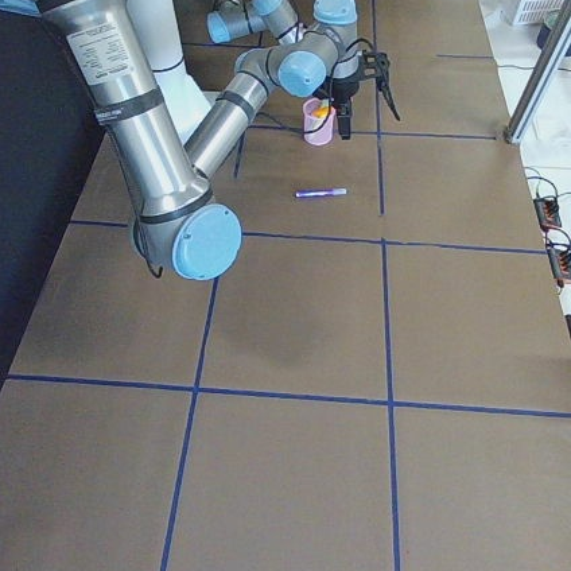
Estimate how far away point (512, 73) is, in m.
1.802
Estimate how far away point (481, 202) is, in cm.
131.1
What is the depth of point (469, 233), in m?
1.256
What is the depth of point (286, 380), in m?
1.032
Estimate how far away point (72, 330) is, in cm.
109.9
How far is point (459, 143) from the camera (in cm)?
144.4
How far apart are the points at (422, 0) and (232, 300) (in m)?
1.444
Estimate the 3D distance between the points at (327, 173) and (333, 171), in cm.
1.7
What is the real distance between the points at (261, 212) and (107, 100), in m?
0.675
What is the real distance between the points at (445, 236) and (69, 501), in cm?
99.3
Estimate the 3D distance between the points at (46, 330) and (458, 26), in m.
1.666
